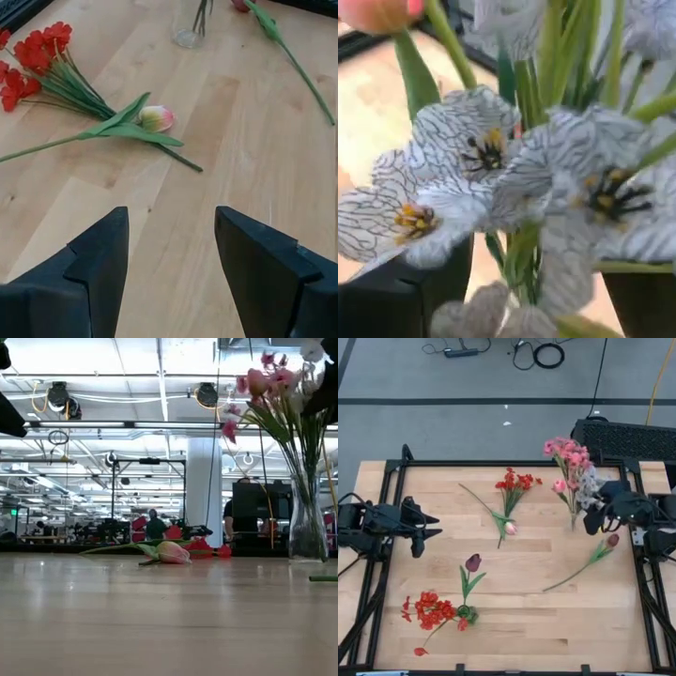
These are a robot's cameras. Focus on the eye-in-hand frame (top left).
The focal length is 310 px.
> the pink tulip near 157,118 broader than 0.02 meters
yes
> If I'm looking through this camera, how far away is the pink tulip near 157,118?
35.1 centimeters
